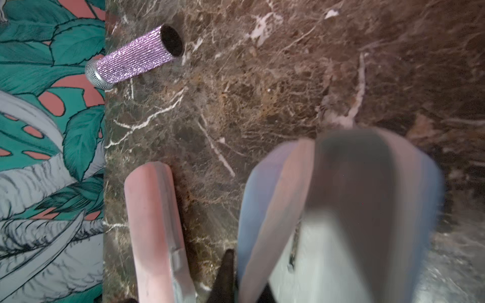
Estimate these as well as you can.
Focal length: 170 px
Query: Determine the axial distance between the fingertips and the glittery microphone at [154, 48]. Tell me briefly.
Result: The glittery microphone: 18.8 centimeters.
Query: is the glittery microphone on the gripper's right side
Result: no
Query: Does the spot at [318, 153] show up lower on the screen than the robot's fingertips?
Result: No.
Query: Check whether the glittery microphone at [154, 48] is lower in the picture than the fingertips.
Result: No.
